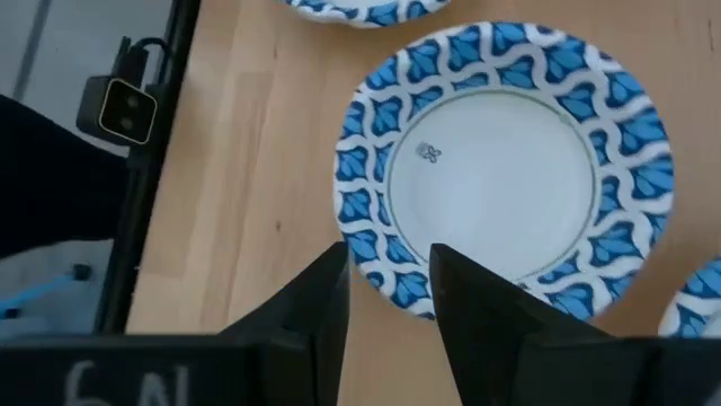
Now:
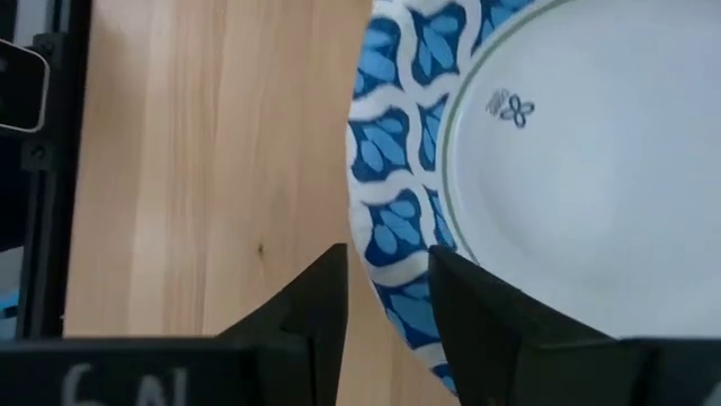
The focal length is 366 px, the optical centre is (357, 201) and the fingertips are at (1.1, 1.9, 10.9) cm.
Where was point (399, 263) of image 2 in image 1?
[355, 222]
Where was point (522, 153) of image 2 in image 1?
[432, 177]
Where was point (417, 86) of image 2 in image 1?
[374, 136]
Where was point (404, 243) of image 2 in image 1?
[359, 213]
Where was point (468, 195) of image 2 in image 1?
[401, 201]
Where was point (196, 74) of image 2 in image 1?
[249, 115]
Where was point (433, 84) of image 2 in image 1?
[383, 135]
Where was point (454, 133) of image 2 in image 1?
[395, 163]
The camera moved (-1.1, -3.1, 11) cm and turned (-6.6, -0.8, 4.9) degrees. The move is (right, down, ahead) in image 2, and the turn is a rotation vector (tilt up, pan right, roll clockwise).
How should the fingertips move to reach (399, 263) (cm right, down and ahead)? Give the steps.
In image 1: (355, 222)
Lens distortion: small
Corrected for the turn = (355, 222) rotated by (6.6, 0.8, -4.9) degrees = (360, 180)
Shift in y = 180 - 263 = -83 px
Pixels from centre = 180 - 201 = -21 px
Depth = (focal length × move down - pixels from centre × move ahead) / shift = (366 × (-3.1) - (-21) × 11) / (-83) = (-1134.6 - (-231)) / (-83) = -903.6 / (-83) = 10.9 cm
Right of the camera = (x - centre x) × depth / focal length = (399 - 357) × 10.9 / 366 = 1.3 cm
Down from the camera = (y - centre y) × depth / focal length = (263 - 201) × 10.9 / 366 = 1.8 cm
Offset = (right, down, depth) - fingertips = (1.3, 1.8, 10.9) - (1.1, 1.9, 10.9) = (0.2, -0.1, 0.0) cm
Between the fingers? yes
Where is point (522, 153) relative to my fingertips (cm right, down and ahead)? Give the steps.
In image 1: (432, 177)
Lens distortion: small
Corrected for the turn = (432, 177) rotated by (6.6, 0.8, -4.9) degrees = (434, 127)
Shift in x = 434 - 522 = -88 px
Pixels from centre = 434 - 357 = 77 px
Depth = (focal length × move right - pixels from centre × move ahead) / shift = (366 × (-1.1) - 77 × 11) / (-88) = (-402.6 - 847) / (-88) = -1249.6 / (-88) = 14.2 cm
Right of the camera = (x - centre x) × depth / focal length = (522 - 357) × 14.2 / 366 = 6.4 cm
Down from the camera = (y - centre y) × depth / focal length = (153 - 201) × 14.2 / 366 = -1.9 cm
Offset = (right, down, depth) - fingertips = (6.4, -1.9, 14.2) - (1.1, 1.9, 10.9) = (5.3, -3.8, 3.3) cm
Between the fingers? no
